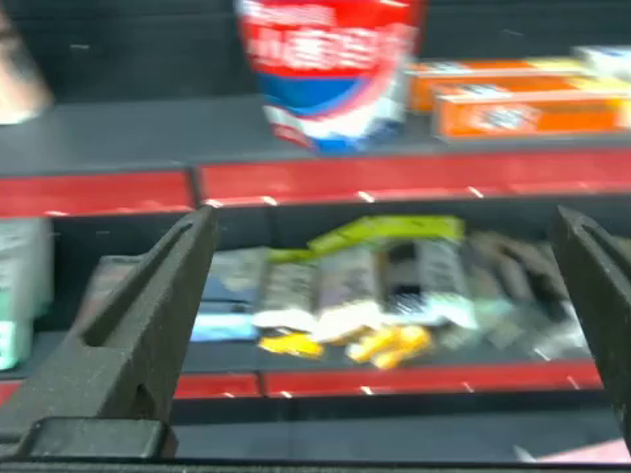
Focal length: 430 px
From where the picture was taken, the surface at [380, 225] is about 81 cm away.
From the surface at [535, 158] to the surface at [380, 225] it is 43 cm.
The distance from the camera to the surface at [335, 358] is 72 cm.
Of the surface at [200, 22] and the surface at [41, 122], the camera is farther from the surface at [200, 22].
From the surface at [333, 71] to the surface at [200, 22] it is 36 cm.
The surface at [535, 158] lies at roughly 40 cm from the camera.
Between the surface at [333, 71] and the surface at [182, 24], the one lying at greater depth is the surface at [182, 24].
